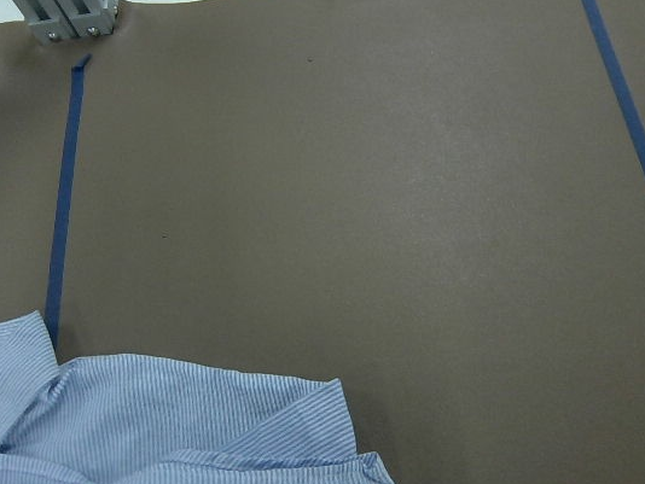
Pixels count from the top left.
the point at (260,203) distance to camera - 378mm
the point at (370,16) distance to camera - 439mm
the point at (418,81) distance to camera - 410mm
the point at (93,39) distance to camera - 447mm
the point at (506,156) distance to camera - 380mm
